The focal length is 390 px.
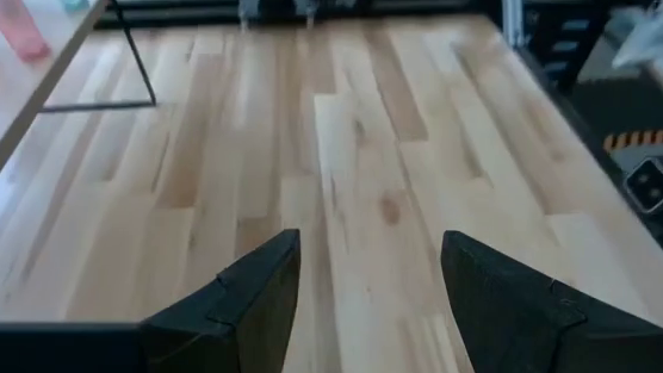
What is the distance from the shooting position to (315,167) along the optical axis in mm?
433

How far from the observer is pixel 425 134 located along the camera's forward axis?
1.530ft

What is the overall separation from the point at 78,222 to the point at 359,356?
0.302m

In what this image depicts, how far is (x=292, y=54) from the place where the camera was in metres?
0.582

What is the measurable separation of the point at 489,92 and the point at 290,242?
1.651ft

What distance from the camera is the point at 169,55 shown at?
582 millimetres

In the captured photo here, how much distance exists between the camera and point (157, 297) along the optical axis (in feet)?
1.107

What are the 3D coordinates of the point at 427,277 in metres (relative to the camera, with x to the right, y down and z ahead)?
(0.087, 0.082, 0.347)

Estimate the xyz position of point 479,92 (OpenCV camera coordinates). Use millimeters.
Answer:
(204, -129, 521)

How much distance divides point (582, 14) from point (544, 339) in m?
0.804

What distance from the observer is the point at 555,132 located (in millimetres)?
466

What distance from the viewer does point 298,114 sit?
19.34 inches

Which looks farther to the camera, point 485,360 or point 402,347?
point 402,347

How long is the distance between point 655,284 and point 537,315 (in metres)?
0.384

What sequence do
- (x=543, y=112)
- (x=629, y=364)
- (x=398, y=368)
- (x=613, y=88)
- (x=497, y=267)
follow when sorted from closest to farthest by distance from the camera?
(x=629, y=364), (x=497, y=267), (x=398, y=368), (x=543, y=112), (x=613, y=88)

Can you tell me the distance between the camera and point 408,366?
0.299 metres

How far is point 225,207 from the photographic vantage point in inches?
15.68

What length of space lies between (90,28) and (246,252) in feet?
0.826

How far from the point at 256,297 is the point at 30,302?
0.371 metres

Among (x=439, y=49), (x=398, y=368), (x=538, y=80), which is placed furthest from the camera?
(x=439, y=49)

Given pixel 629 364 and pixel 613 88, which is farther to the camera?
pixel 613 88

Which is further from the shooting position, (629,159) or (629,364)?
(629,159)

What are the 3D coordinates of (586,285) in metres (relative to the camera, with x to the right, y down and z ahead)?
(0.229, 0.089, 0.338)
